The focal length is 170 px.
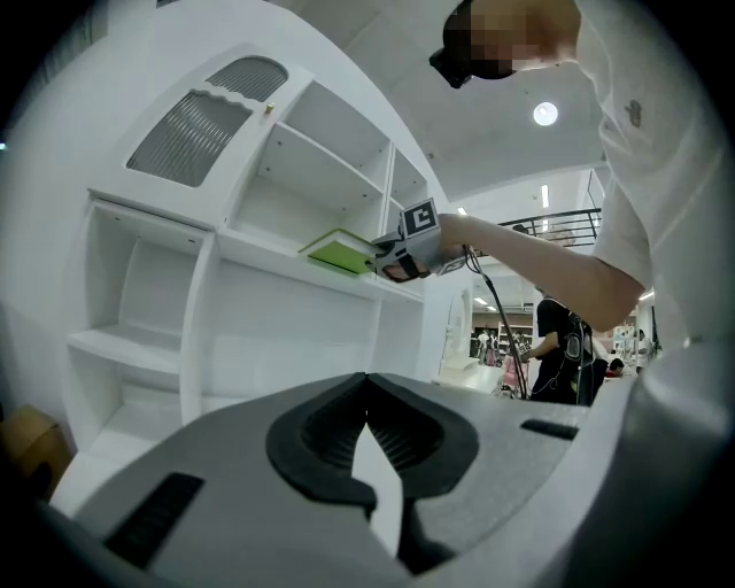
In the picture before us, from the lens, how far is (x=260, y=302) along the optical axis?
0.501 m

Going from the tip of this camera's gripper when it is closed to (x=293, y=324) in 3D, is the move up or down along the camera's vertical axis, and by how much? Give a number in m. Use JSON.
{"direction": "down", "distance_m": 0.059}

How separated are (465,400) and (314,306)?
0.610m

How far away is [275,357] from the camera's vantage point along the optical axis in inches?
20.61

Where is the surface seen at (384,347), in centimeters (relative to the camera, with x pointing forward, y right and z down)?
(78.0, 7.7, 25.6)

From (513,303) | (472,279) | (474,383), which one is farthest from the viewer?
(513,303)

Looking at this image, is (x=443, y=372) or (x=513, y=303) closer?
(x=443, y=372)

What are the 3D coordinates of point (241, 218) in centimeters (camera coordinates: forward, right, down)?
(44.8, -39.1, -22.9)

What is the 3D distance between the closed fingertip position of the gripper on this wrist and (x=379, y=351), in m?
0.725

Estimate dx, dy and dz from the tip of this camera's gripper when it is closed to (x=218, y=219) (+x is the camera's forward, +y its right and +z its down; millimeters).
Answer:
(129, -272, -182)

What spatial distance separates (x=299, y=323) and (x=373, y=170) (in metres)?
0.664

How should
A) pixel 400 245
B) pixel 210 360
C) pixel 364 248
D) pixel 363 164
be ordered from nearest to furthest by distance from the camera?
pixel 400 245, pixel 364 248, pixel 210 360, pixel 363 164

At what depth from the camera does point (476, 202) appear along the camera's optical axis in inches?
162.90

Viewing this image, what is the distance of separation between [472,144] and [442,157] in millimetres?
874

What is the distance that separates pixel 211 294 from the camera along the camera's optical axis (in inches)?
15.44

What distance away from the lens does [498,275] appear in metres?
3.310

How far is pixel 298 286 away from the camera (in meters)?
0.588

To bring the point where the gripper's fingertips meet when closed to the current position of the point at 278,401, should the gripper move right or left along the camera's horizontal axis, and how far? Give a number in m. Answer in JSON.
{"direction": "left", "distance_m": 0.050}

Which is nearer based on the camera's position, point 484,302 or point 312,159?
point 312,159

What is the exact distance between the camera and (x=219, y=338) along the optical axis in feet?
1.360

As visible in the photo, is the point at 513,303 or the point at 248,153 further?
the point at 513,303

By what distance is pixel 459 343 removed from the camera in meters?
1.556

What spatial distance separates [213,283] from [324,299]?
14.91 inches

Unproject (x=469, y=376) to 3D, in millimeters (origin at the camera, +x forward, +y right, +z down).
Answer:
(1315, 896, 741)

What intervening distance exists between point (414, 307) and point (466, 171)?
4982mm

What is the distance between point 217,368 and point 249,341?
130 millimetres

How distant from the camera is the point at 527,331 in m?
5.033
